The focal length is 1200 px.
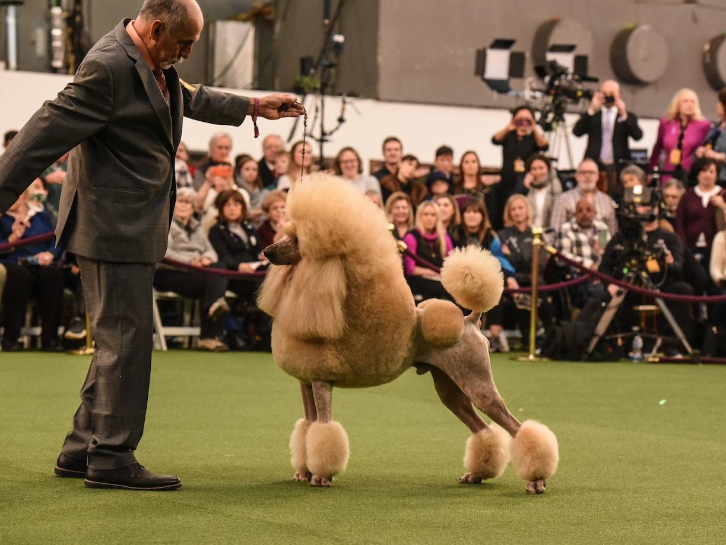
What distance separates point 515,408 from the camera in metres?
7.48

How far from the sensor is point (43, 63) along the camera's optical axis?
15.4m

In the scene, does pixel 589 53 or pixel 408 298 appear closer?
pixel 408 298

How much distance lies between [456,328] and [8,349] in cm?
708

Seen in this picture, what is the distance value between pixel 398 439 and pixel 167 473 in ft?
4.99

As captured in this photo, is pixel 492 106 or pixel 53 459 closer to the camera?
pixel 53 459

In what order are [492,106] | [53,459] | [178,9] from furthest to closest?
[492,106] > [53,459] > [178,9]

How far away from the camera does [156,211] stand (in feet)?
14.6

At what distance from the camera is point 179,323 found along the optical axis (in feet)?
39.7

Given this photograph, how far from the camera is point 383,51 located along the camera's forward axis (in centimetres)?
1658

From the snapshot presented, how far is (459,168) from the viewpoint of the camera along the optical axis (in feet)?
44.2

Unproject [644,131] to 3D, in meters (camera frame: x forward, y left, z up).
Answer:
(18.15, -4.26, 2.14)

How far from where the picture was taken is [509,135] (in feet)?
43.7

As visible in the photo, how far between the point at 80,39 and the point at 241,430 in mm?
9971

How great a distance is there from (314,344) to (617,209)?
24.0 feet

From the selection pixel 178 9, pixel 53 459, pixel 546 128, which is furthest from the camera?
pixel 546 128

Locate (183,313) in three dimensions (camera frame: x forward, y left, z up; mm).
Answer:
(12189, 1819, -414)

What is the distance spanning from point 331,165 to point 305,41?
322 cm

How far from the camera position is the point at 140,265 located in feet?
14.6

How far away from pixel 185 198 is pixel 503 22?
7846 mm

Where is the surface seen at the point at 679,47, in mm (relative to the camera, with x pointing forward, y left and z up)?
(19123, -5056, 3589)

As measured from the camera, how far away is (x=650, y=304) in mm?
11816
